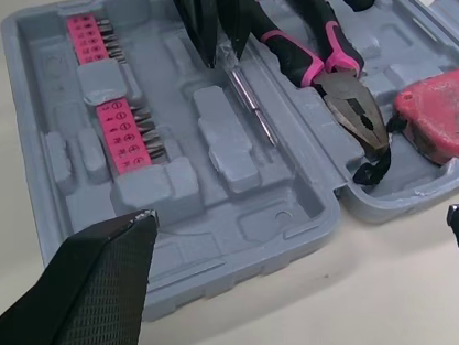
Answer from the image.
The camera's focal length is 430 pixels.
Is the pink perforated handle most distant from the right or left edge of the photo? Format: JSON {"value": "right"}
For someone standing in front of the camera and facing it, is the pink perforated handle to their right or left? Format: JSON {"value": "right"}
